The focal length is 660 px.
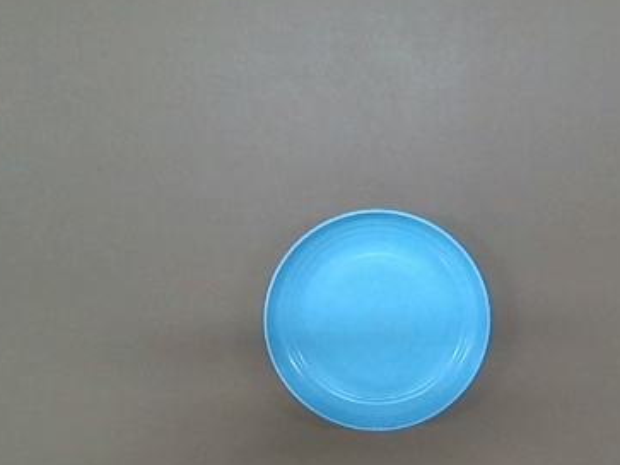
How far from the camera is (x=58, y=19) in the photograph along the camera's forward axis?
23.55 inches

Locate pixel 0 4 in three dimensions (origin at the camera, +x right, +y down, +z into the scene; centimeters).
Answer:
(-25.5, -18.9, 60.2)

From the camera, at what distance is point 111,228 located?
60.9 centimetres

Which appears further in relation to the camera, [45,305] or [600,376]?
[45,305]

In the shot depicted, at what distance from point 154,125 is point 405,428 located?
351 mm

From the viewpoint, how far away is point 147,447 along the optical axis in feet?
2.048

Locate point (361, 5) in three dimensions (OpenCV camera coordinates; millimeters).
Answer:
(45, -190, 573)

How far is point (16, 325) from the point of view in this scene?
0.625 m

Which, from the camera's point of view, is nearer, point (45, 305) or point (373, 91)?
point (373, 91)

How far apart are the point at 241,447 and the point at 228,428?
0.073ft

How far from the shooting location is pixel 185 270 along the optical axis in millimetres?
607

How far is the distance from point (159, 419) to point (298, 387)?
138mm

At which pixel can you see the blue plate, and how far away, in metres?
(376, 322), 0.590 metres

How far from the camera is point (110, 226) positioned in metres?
0.610

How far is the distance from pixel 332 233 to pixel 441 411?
18.5 centimetres

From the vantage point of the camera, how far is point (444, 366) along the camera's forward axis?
58.2 cm

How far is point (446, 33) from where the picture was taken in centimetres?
56.9
